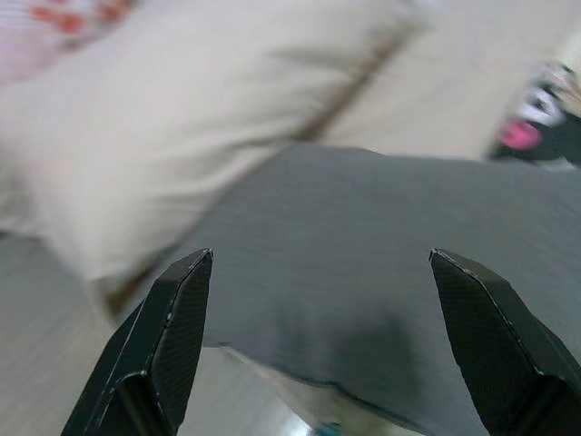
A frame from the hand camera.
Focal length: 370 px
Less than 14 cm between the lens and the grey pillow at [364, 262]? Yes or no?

no

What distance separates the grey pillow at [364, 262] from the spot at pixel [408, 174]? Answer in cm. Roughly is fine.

~9 cm

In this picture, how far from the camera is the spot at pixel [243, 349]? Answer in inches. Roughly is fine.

Close to 10 in.

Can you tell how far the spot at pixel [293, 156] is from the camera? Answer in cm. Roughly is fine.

Approximately 33 cm.

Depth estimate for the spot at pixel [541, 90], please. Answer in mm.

The camera is 434 mm from the spot at pixel [541, 90].

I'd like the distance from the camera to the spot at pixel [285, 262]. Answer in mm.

The camera is 278 mm from the spot at pixel [285, 262].

